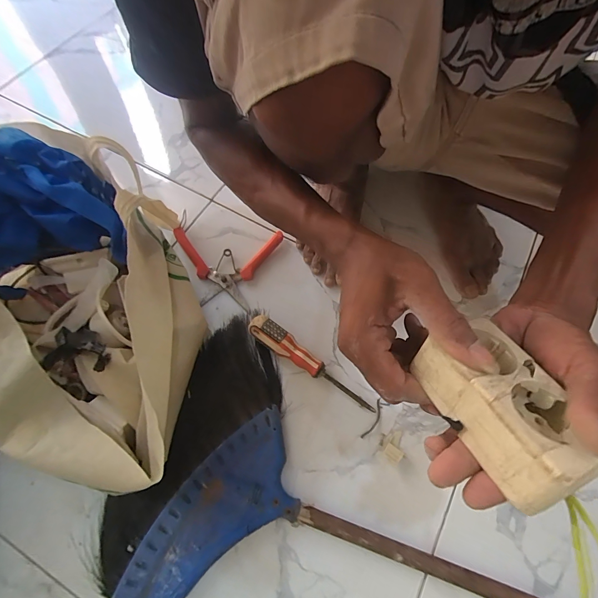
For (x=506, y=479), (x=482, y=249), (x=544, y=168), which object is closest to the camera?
(x=506, y=479)

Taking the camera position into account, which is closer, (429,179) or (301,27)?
(301,27)

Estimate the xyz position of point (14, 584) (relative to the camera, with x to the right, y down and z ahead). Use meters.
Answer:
(-0.299, 0.300, 0.358)

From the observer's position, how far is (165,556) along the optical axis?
1.194 feet

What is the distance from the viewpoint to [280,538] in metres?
0.386

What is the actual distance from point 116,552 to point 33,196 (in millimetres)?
402

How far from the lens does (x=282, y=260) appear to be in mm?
532

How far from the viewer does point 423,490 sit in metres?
0.413

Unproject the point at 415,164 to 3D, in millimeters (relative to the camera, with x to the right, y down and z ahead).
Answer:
(154, -179, 455)

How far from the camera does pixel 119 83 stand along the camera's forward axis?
0.778 metres

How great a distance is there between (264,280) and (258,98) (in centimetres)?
34.3

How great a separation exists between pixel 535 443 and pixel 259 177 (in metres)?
0.289

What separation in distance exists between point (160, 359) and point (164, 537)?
0.194m

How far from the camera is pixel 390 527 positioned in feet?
1.301

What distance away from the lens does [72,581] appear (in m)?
0.360

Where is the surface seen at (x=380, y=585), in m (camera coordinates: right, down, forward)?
(0.089, 0.315, 0.375)

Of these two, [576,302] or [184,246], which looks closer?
[576,302]

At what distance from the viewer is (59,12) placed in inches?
28.67

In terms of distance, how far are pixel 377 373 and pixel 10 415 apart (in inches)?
13.27

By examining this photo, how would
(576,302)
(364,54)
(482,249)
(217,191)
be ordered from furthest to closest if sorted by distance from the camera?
(217,191) > (482,249) > (576,302) > (364,54)

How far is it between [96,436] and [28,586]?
0.689ft

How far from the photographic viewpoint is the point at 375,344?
228mm

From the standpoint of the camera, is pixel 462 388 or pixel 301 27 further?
pixel 462 388
